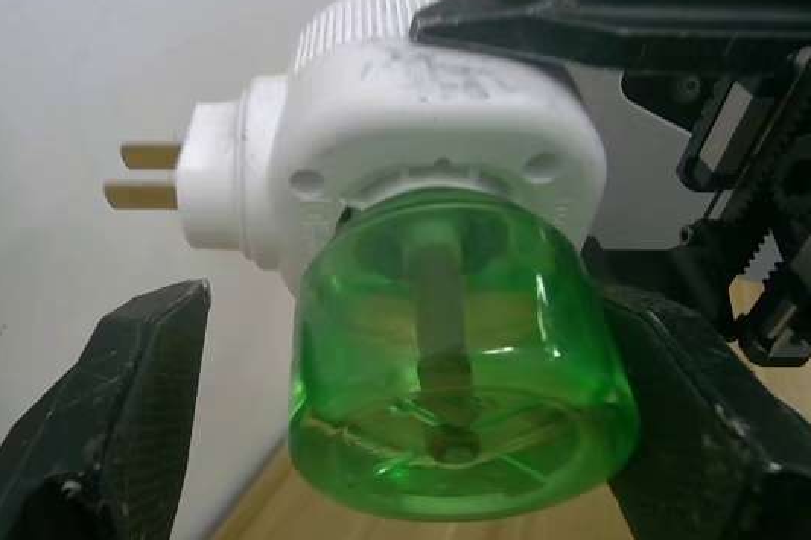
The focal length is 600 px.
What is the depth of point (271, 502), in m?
0.30
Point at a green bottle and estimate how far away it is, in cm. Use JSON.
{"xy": [463, 394], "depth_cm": 6.9}
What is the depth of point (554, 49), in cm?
8.0
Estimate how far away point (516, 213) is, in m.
0.08
